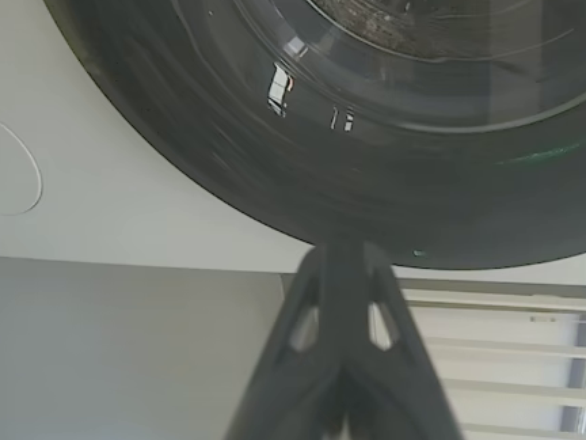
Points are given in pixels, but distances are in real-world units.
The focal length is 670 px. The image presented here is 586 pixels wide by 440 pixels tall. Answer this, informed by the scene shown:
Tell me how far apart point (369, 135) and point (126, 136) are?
7.13 inches

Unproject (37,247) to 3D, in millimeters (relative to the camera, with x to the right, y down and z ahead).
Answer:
(-214, 22, 585)

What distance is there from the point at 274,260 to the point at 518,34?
0.258 meters

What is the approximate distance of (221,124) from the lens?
16.26 inches

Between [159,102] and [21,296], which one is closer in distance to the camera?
[159,102]

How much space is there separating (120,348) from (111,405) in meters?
0.072

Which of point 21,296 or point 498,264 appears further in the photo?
point 21,296

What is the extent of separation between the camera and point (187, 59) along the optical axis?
39.5cm

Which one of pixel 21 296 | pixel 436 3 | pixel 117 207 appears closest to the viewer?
pixel 436 3

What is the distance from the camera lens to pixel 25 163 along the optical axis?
0.522 m

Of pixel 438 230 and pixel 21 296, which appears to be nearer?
pixel 438 230

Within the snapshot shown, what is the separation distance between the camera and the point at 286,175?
1.399ft

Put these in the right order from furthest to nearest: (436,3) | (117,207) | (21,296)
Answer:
(21,296)
(117,207)
(436,3)

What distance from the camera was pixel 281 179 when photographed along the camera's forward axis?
42.8cm

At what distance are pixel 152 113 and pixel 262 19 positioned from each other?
90mm

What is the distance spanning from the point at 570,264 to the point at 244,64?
10.95 inches

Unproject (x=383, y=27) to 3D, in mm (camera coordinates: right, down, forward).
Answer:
(59, -125, 415)

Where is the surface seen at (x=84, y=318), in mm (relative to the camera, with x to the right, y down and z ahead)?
(-248, 117, 841)

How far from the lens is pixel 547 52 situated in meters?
0.384

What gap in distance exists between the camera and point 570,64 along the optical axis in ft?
1.246

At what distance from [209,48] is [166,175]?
133 millimetres

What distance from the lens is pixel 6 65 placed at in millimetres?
464

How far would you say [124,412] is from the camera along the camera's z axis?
37.36 inches
